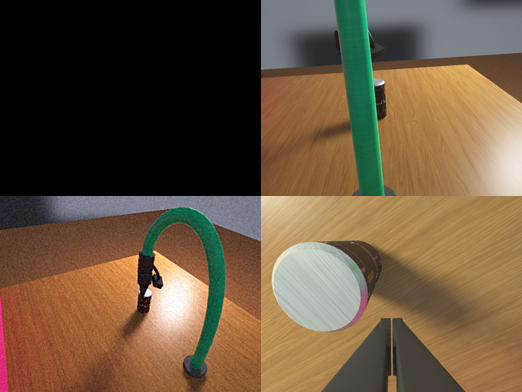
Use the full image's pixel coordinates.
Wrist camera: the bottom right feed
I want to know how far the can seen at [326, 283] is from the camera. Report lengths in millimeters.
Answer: 96 millimeters
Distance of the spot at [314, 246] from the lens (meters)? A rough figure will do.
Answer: 0.09 meters
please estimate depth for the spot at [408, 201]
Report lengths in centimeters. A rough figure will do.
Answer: 19 centimeters
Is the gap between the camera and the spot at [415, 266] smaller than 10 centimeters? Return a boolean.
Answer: false
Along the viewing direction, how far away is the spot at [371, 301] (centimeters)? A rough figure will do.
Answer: 23 centimeters
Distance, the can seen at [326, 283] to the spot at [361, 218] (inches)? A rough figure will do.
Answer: 5 inches
